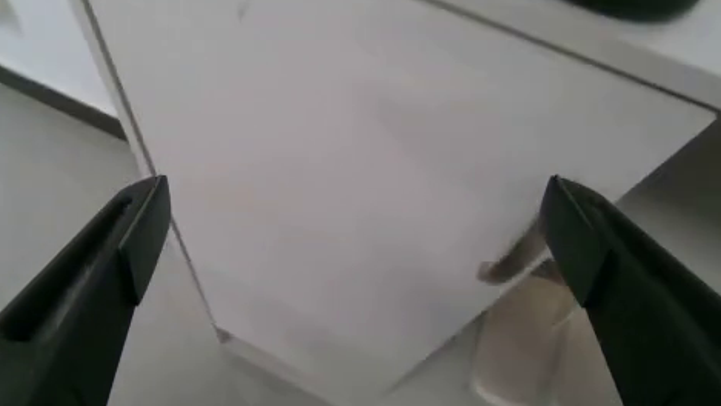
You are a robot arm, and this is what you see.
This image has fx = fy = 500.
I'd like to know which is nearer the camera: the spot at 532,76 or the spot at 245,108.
the spot at 532,76
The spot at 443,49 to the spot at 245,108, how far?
Close to 0.125 m.
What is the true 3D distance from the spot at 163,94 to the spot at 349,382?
The distance is about 0.567 m.
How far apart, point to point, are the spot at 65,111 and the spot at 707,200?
Estimated: 1.186 m.
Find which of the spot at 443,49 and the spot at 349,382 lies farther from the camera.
The spot at 349,382.
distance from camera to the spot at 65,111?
It's roughly 1.104 m from the lens.
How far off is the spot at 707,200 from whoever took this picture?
It's about 0.475 m away.
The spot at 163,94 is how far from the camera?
The spot at 163,94 sits about 0.299 m away.
